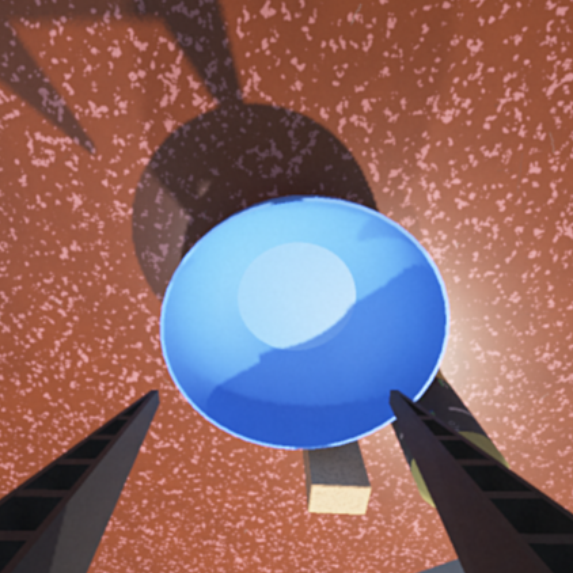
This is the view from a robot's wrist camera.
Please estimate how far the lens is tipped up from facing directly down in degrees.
22°

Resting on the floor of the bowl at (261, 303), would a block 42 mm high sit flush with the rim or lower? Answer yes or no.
yes

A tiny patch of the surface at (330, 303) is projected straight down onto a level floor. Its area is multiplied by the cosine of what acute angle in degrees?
0°

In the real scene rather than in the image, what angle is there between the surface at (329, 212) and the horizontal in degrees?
56°

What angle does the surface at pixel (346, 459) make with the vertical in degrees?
0°

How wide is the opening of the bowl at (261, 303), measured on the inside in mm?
149 mm

